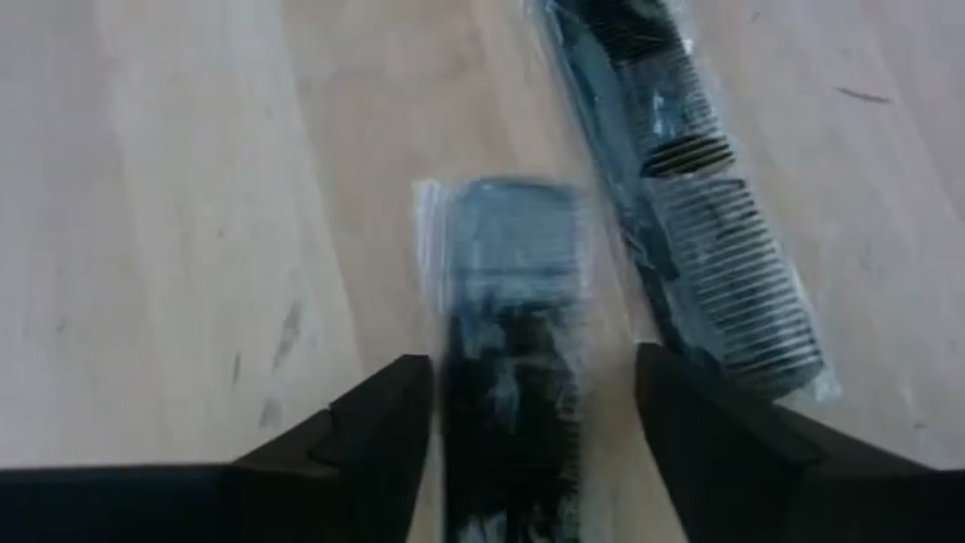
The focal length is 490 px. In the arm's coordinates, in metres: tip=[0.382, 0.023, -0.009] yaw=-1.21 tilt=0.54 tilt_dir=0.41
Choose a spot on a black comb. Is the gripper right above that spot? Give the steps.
Black comb: pixel (686, 198)
Spot straight below the gripper: (531, 363)
Error right in the image ≈ 0.035 m
Error up in the image ≈ 0.035 m
Image right, in the arm's axes = (cos(yaw), sin(yaw)) = (cos(-1.21), sin(-1.21)) = (0.353, -0.936)
Image up, in the arm's axes = (-sin(yaw), cos(yaw)) = (0.936, 0.353)
Move = error right × image right + error up × image up = 0.035 × (0.353, -0.936) + 0.035 × (0.936, 0.353) = (0.045, -0.020) m
New position = tip + move = (0.382, 0.023) + (0.045, -0.020) = (0.427, 0.003) m
Distance to move = √(0.045² + (-0.020)²) = 0.049 m
Lined up (within 0.02 m)? 0.049 ≥ 0.02, so no
